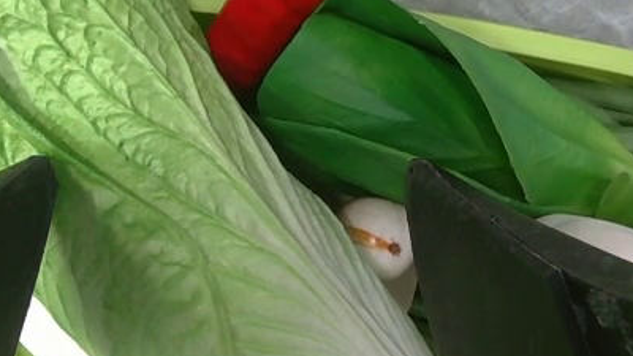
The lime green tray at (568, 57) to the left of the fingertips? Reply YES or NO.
NO.

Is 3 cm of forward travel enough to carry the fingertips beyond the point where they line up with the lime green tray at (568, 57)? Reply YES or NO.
NO.

